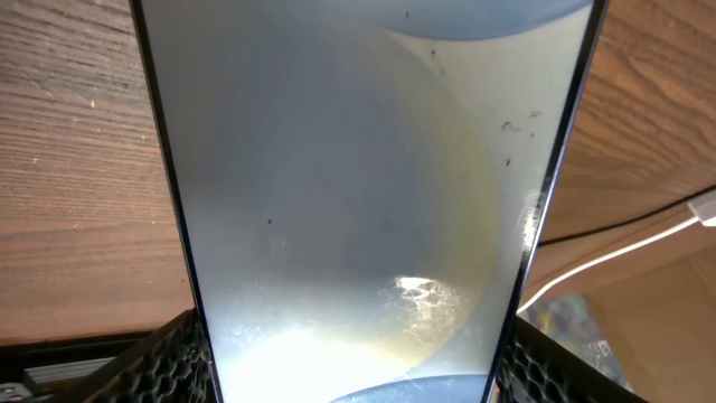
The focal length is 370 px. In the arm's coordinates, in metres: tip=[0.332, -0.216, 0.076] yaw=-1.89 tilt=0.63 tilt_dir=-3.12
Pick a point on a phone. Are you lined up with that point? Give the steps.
Phone: at (364, 116)
Spot straight below the gripper: (355, 331)
Error right in the picture: about 0.007 m
Error up in the picture: about 0.052 m
Picture right, in the arm's axes = (cos(yaw), sin(yaw)) = (cos(-1.89), sin(-1.89)) = (-0.314, -0.949)
Picture up, in the arm's axes = (-sin(yaw), cos(yaw)) = (0.949, -0.314)
Move = error right * picture right + error up * picture up = 0.007 * (-0.314, -0.949) + 0.052 * (0.949, -0.314) = (0.047, -0.023) m
Goal = tip + move = (0.332, -0.216) + (0.047, -0.023) = (0.379, -0.239) m
Length of the move = sqrt(0.047^2 + (-0.023)^2) = 0.052 m
Lined up (within 0.02 m)? 0.052 >= 0.02, so no
